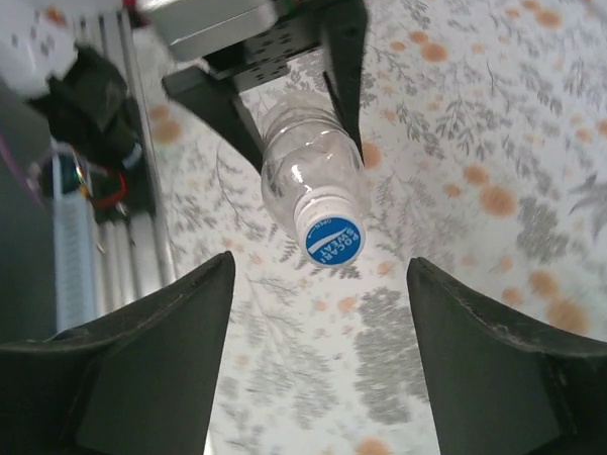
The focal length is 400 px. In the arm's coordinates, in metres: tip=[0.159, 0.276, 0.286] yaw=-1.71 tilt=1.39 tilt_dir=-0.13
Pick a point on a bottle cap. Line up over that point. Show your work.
Bottle cap: pixel (333, 240)
Where the gripper would land: (336, 373)
Offset right in the picture ≈ 0.004 m
Offset up in the picture ≈ 0.020 m
Picture right, in the arm's axes = (cos(yaw), sin(yaw)) = (cos(-1.71), sin(-1.71)) = (-0.139, -0.990)
Picture up, in the arm's axes = (-sin(yaw), cos(yaw)) = (0.990, -0.139)
Move = offset right × picture right + offset up × picture up = 0.004 × (-0.139, -0.990) + 0.020 × (0.990, -0.139) = (0.019, -0.007) m
Target = tip + move = (0.159, 0.276) + (0.019, -0.007) = (0.178, 0.269) m
Length of the move = √(0.019² + (-0.007)²) = 0.02025 m
Lined up before moving (within 0.02 m)? 0.02025 ≥ 0.02, so no
